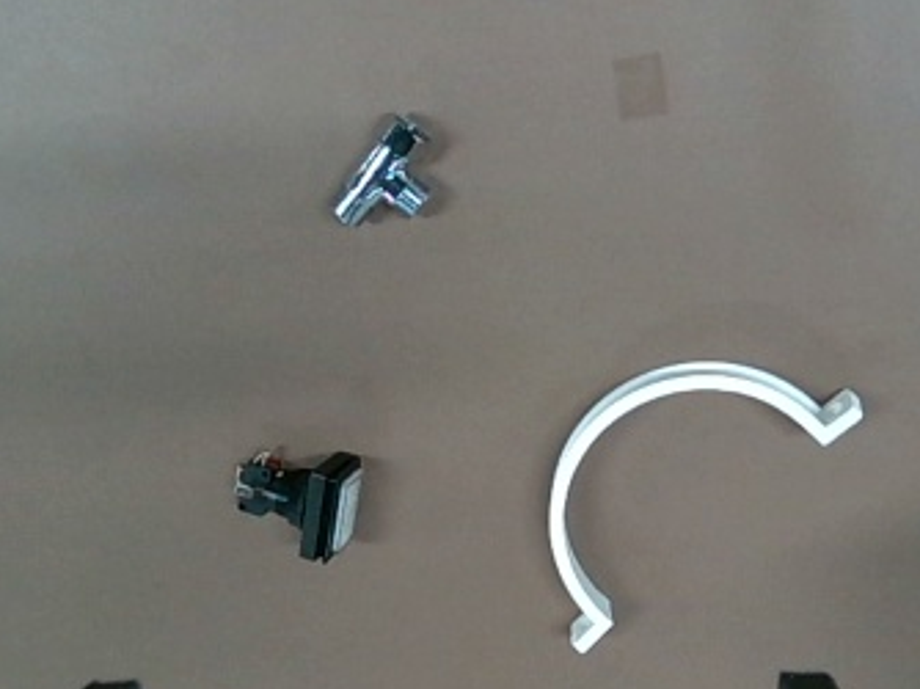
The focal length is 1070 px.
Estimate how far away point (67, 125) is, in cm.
54.2
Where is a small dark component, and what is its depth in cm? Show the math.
Pixel: (315, 500)
Endpoints: (241, 507), (356, 507)
Apparent span = 356 - 241 = 115 px
Real span ~ 6.3 cm
Distance from the camera = focal length * real span / apparent span = 1070 * 6.3 / 115 = 58.6 cm
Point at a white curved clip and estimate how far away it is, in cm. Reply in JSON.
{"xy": [830, 420], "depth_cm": 53.8}
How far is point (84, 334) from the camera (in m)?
0.567
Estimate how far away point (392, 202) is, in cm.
53.1
